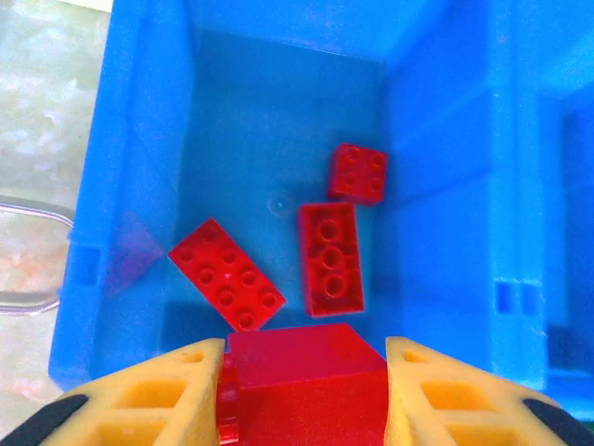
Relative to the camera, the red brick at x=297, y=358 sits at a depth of 8.3 cm.
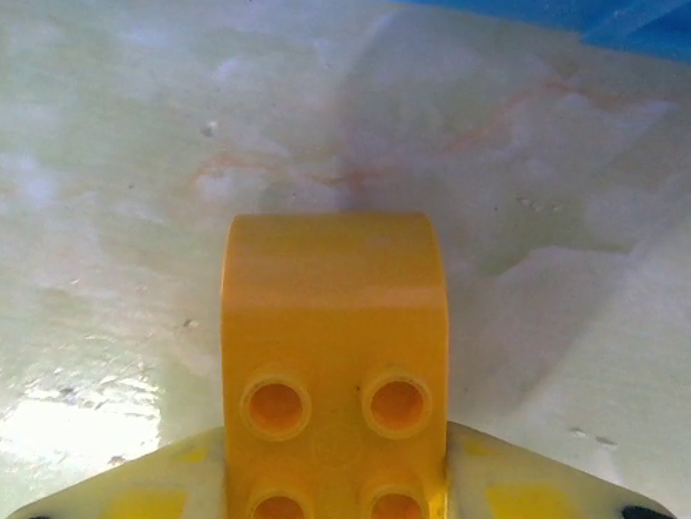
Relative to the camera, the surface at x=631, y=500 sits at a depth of 6.6 cm.
